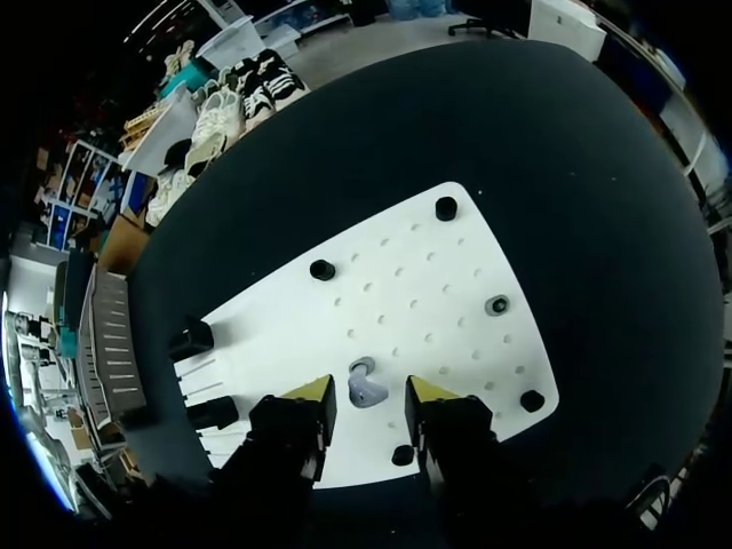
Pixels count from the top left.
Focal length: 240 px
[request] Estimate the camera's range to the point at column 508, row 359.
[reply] 11.4 centimetres
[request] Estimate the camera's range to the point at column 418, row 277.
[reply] 13.2 centimetres
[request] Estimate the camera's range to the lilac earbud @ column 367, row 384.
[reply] 10.3 centimetres
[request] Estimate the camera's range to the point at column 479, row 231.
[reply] 12.7 centimetres
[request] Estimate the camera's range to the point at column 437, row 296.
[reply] 12.9 centimetres
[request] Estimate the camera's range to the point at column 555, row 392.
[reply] 10.3 centimetres
